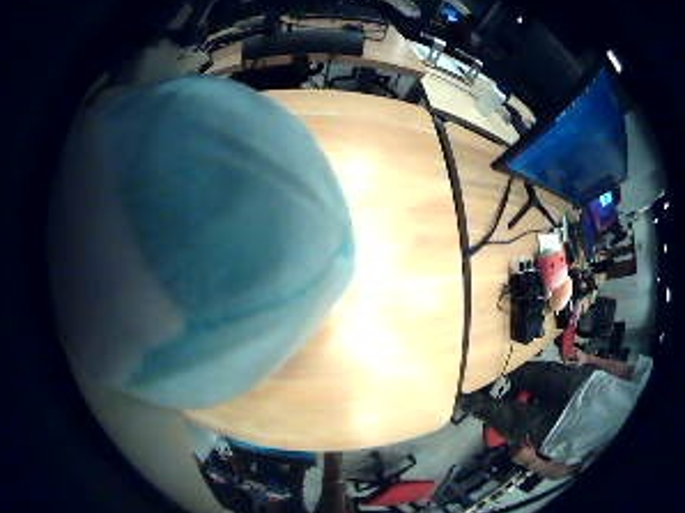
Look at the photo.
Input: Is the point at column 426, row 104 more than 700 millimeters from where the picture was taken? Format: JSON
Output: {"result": false}
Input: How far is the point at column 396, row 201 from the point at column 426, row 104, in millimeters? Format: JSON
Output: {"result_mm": 393}
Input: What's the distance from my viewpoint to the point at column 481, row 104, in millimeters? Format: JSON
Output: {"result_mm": 356}
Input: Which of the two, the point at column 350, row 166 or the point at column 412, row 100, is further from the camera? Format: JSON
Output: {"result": "point at column 412, row 100"}
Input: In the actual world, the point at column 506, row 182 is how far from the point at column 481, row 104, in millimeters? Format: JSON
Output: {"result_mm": 337}
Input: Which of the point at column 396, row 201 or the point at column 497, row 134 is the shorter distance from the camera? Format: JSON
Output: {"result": "point at column 396, row 201"}
